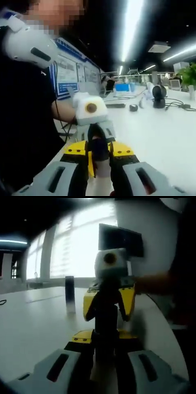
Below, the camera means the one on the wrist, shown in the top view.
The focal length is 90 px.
The spot at x=86, y=127 has a depth from the camera of 0.19 m.
The straight-line distance between the spot at x=149, y=157 and the spot at x=158, y=40 is 3.83 m.
Out of the spot at x=132, y=157 and the spot at x=149, y=157, closest to the camera is the spot at x=132, y=157.
Comparing the spot at x=167, y=64 and the spot at x=158, y=40, the smaller distance from the camera belongs to the spot at x=158, y=40.
The real-world distance between the spot at x=141, y=54 and the spot at x=86, y=127 is approximately 4.89 m.
The distance separating the spot at x=167, y=64 and the spot at x=132, y=157 is roughly 5.64 m.
The z-distance from the camera to the spot at x=143, y=37 is 2.24 m.
The photo places the spot at x=141, y=54 at a depth of 3.78 m.
